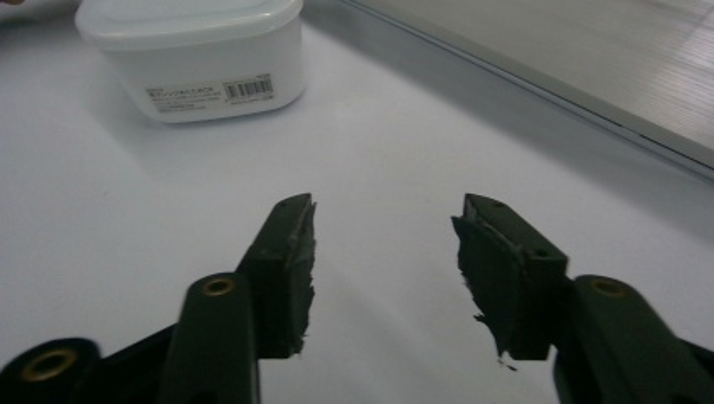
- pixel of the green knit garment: Not in view
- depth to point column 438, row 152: 20.8 cm
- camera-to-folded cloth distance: Not in this picture
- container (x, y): column 194, row 51
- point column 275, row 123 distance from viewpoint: 22.3 cm
